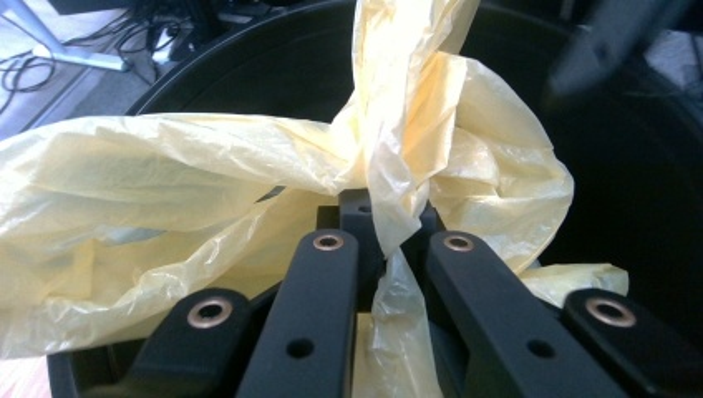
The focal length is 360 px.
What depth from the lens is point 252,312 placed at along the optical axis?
6.3cm

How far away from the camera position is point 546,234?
0.140 m

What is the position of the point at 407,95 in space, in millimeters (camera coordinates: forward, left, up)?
(101, -16, 29)

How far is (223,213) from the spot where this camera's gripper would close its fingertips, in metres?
0.062

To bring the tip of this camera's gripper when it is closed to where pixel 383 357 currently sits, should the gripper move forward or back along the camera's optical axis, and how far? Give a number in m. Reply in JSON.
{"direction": "back", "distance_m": 0.020}

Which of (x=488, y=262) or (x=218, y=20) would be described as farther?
(x=218, y=20)

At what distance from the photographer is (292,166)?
4.24 inches

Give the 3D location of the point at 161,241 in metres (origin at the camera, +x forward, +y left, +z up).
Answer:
(0.137, 0.073, -0.016)

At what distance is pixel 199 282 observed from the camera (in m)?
0.120

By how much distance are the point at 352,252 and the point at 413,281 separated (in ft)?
0.074

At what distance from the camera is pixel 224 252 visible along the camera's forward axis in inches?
4.93

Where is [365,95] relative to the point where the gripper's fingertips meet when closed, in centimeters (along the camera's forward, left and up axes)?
(0.3, 0.0, 2.7)

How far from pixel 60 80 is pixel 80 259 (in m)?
1.989

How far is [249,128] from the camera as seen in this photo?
4.57 inches

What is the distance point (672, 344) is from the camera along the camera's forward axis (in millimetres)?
55

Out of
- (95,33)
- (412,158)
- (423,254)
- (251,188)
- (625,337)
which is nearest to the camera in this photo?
(625,337)

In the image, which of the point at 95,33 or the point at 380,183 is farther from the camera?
the point at 95,33

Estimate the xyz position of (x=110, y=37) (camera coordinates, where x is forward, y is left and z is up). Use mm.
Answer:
(1717, 1160, 779)

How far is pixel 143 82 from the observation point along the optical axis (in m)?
1.555

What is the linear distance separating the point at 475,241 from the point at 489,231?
60 millimetres

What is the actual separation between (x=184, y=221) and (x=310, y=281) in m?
0.086

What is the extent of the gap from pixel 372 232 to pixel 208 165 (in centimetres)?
5.5

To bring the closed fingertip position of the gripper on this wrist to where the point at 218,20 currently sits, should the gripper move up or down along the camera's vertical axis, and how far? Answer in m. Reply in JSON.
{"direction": "up", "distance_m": 0.763}

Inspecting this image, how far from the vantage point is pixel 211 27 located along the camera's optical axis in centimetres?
152.3

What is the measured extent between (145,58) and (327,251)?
1925 mm

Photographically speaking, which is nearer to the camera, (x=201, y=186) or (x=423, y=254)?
(x=423, y=254)

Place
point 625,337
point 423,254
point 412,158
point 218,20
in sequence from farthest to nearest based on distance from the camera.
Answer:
point 218,20 → point 412,158 → point 423,254 → point 625,337
